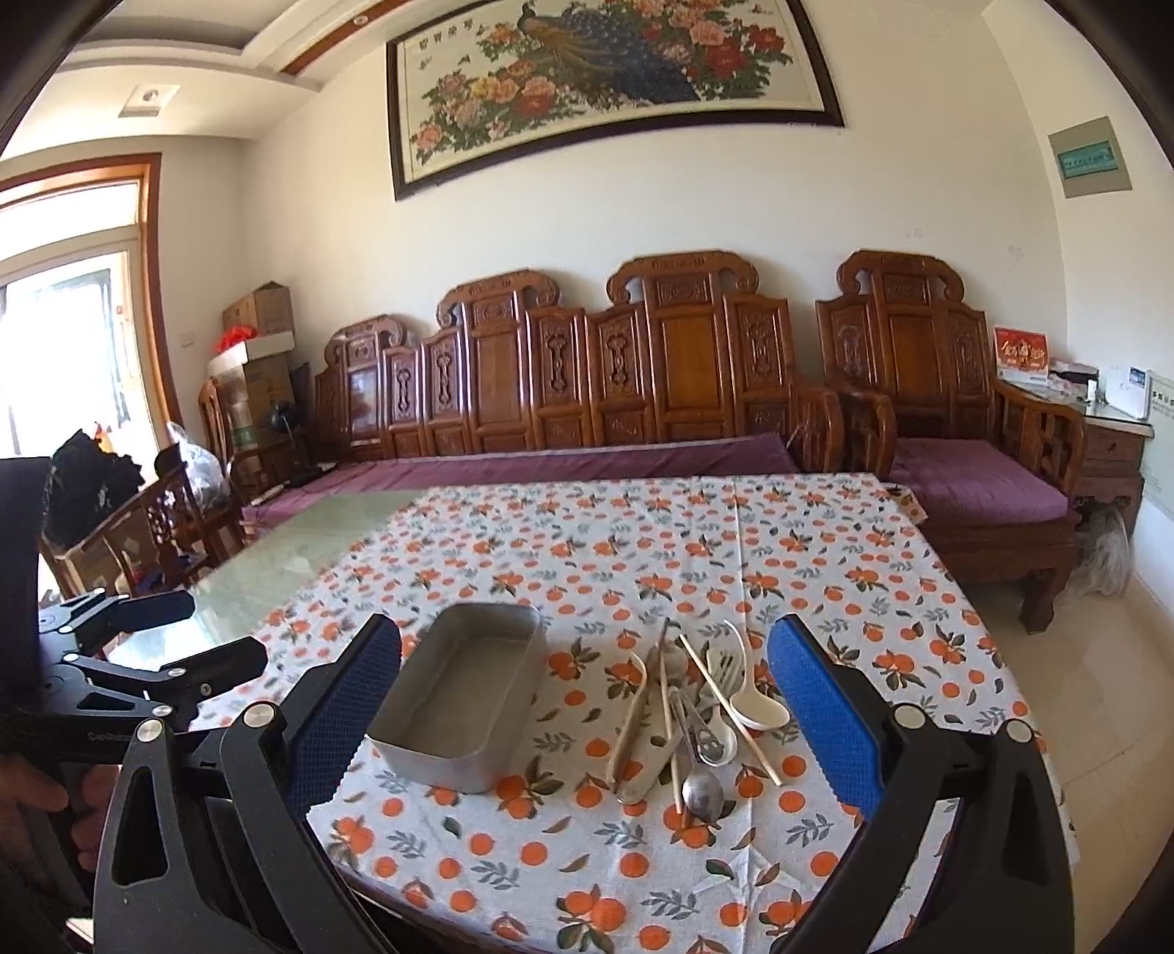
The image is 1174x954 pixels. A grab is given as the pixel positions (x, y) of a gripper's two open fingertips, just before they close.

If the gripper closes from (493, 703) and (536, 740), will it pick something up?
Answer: Yes

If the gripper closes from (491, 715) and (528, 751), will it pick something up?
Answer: Yes

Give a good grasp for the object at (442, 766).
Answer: [[487, 722], [528, 753]]

